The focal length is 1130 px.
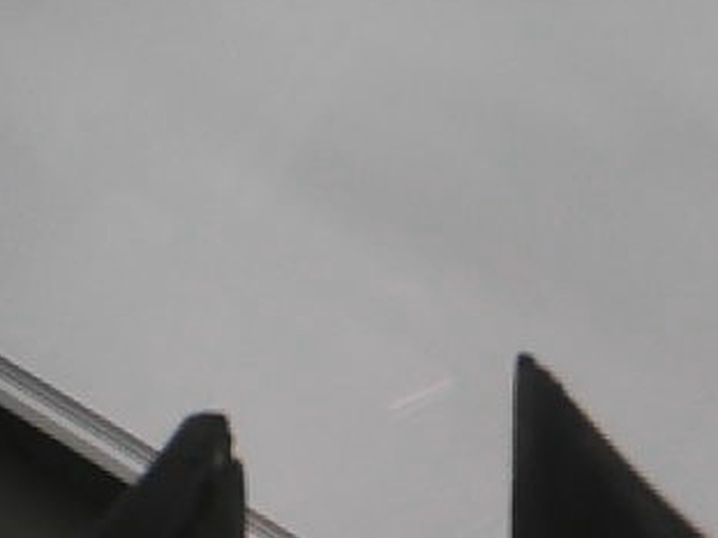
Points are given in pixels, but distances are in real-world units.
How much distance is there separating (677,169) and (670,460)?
92mm

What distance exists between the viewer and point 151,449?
0.429 metres

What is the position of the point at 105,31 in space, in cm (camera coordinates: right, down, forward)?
(-8.7, -8.1, 38.5)

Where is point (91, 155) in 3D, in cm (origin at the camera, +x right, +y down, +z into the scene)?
(-9.5, -4.0, 40.1)

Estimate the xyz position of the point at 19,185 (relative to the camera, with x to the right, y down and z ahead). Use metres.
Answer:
(-0.124, -0.030, 0.415)

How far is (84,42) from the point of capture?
1.277 ft

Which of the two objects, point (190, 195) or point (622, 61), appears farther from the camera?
point (190, 195)

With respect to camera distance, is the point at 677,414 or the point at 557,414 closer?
the point at 557,414

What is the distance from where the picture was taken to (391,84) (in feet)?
1.167

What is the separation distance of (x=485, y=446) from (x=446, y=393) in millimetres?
22

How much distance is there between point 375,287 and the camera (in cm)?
37.8

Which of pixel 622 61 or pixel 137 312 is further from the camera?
pixel 137 312

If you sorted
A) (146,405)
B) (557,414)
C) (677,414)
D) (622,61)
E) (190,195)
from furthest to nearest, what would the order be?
(146,405) > (190,195) > (677,414) > (622,61) > (557,414)

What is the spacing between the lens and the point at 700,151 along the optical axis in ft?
1.080

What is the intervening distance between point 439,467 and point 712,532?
8.8 centimetres

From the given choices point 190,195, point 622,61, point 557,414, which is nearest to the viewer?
point 557,414

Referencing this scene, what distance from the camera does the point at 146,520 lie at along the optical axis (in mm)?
91

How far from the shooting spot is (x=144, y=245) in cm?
40.4

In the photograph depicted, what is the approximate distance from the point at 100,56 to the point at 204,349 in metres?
0.109

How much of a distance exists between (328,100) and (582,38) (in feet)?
0.275

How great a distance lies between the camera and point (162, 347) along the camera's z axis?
0.413m

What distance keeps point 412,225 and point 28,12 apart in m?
0.155

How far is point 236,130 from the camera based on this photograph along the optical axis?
37.9 cm
